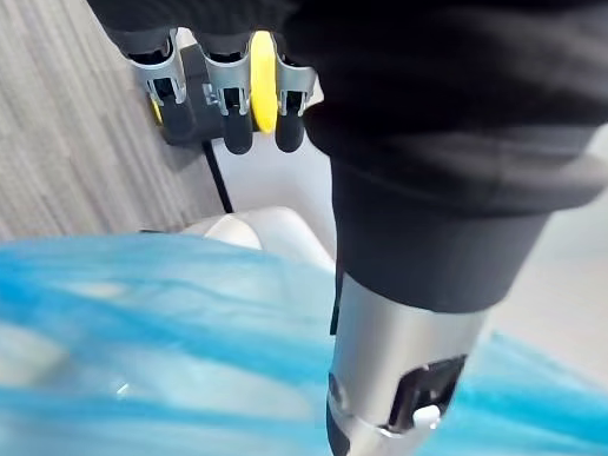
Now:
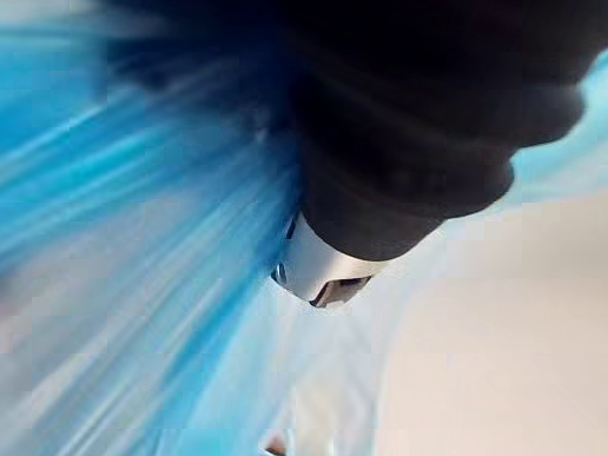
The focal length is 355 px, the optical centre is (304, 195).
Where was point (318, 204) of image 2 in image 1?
on the gripper
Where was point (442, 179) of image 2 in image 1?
on the gripper
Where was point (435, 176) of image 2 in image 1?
on the gripper
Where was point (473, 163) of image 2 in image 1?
on the gripper
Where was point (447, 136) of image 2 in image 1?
on the gripper
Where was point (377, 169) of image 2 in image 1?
on the gripper
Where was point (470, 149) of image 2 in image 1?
on the gripper
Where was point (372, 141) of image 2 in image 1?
on the gripper
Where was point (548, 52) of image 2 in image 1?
on the gripper
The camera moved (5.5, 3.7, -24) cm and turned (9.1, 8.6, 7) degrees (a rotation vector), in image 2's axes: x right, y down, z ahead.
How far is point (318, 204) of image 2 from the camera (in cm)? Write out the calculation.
In image 1: it moves with the camera, so can't triangulate
Depth by eye: about 9.0 cm
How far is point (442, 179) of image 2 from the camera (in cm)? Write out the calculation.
In image 1: it moves with the camera, so can't triangulate
Depth by eye: about 6.9 cm
